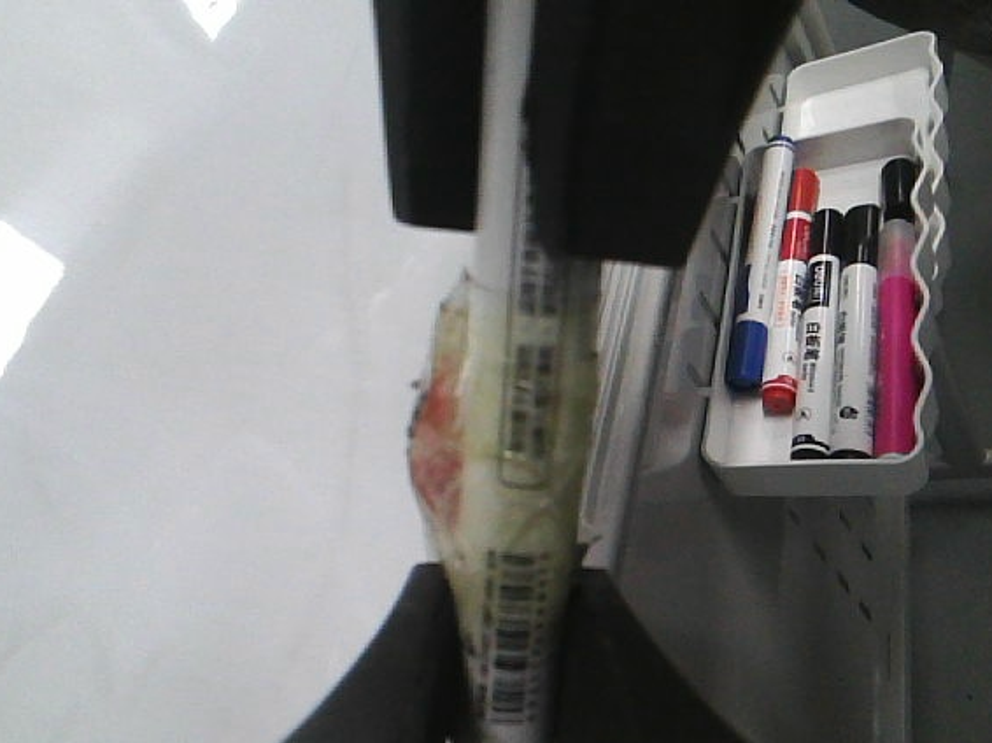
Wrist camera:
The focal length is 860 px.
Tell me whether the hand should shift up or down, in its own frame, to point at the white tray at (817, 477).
The gripper should go down.
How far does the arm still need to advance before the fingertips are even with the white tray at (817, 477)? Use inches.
About 8.4in, forward only.
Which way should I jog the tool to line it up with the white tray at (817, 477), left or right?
Right, judging by the image.
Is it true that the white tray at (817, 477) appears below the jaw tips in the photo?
No.
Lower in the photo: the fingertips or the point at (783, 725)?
The point at (783, 725) is lower in the photo.
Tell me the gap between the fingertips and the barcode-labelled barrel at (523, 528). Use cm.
Around 3.1cm, I'd say.
